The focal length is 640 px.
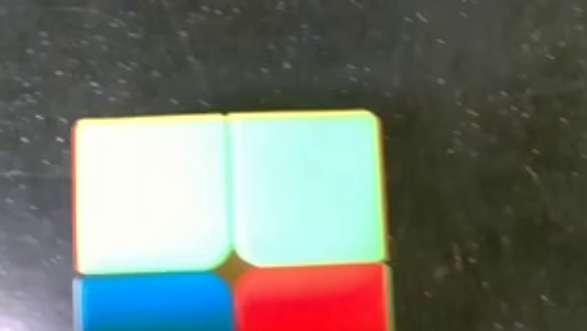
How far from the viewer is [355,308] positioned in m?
0.110

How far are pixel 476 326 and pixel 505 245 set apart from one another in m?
0.021

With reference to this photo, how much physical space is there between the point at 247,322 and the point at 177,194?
0.025 meters

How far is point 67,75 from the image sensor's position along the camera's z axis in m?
0.152

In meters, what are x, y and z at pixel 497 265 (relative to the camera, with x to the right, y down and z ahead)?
(0.049, 0.024, 0.155)

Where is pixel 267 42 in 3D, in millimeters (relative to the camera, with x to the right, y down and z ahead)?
(-7, -30, 158)

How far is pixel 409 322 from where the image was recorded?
15.2 cm

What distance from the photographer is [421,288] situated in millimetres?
153

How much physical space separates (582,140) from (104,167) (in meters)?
0.116

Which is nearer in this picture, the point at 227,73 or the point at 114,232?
the point at 114,232

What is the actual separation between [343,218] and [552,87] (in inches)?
3.20

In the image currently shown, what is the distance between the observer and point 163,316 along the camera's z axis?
0.349ft

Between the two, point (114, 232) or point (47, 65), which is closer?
point (114, 232)

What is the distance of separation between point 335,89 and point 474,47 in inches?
1.43

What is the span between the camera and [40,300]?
0.144m

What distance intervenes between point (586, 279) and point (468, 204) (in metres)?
0.033

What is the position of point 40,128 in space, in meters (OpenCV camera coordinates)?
(-0.060, -0.009, 0.150)

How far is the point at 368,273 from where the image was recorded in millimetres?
110

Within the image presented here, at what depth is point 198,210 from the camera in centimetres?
10.8

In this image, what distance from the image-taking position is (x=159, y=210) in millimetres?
108

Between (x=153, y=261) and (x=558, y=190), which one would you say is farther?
(x=558, y=190)
